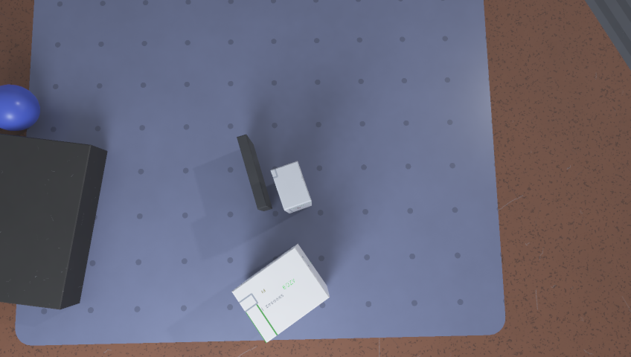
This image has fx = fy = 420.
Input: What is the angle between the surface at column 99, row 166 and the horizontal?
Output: 90°
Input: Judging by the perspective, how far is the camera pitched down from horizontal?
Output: 83°
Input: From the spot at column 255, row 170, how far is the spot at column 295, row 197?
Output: 54 mm
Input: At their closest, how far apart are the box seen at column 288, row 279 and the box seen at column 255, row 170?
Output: 41 mm
